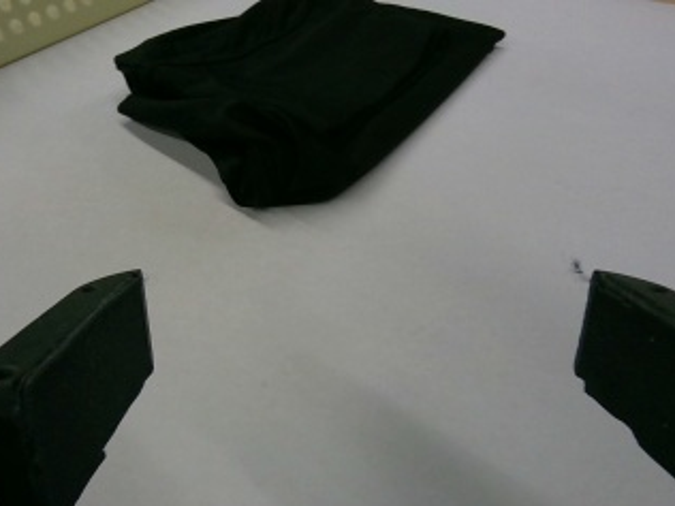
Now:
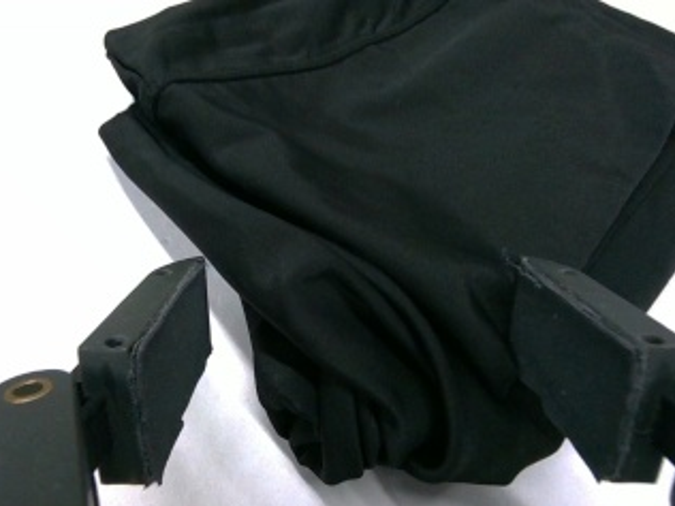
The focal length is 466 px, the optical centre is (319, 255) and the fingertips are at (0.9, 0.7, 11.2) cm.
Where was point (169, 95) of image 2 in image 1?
[160, 72]
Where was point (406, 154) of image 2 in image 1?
[288, 85]
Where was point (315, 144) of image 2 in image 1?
[236, 84]
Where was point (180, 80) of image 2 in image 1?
[164, 67]
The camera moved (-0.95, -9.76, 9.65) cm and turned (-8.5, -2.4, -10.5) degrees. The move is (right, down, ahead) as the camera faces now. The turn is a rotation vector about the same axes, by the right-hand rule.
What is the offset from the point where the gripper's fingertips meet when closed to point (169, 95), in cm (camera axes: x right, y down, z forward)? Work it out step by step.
Same point in image 1: (160, 72)
Lens distortion: small
Without the rotation = (160, 72) rotated by (8.5, 2.4, 10.5) degrees = (215, -37)
Shift in y = -37 − 95 = -132 px
Pixels from centre = -37 − 255 = -292 px
Depth = (focal length × move down − pixels from centre × move ahead) ÷ shift = (466 × (-9.76) − (-292) × 9.65) ÷ (-132) = (-4548.16 − (-2817.8)) ÷ (-132) = -1730.36 ÷ (-132) = 13.1 cm
Right of the camera = (x − centre x) × depth ÷ focal length = (169 − 319) × 13.1 ÷ 466 = -4.2 cm
Down from the camera = (y − centre y) × depth ÷ focal length = (95 − 255) × 13.1 ÷ 466 = -4.5 cm
From the fingertips = (right, down, depth) − fingertips = (-4.2, -4.5, 13.1) − (0.9, 0.7, 11.2) = (-5.1, -5.2, 1.9) cm
Between the fingers? no
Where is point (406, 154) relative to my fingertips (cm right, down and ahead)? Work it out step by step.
Same point in image 1: (288, 85)
Lens distortion: small
Without the rotation = (288, 85) rotated by (8.5, 2.4, 10.5) degrees = (346, 1)
Shift in y = 1 − 154 = -153 px
Pixels from centre = 1 − 255 = -254 px
Depth = (focal length × move down − pixels from centre × move ahead) ÷ shift = (466 × (-9.76) − (-254) × 9.65) ÷ (-153) = (-4548.16 − (-2451.1)) ÷ (-153) = -2097.06 ÷ (-153) = 13.7 cm
Right of the camera = (x − centre x) × depth ÷ focal length = (406 − 319) × 13.7 ÷ 466 = 2.6 cm
Down from the camera = (y − centre y) × depth ÷ focal length = (154 − 255) × 13.7 ÷ 466 = -3.0 cm
From the fingertips = (right, down, depth) − fingertips = (2.6, -3.0, 13.7) − (0.9, 0.7, 11.2) = (1.7, -3.7, 2.5) cm
Between the fingers? no
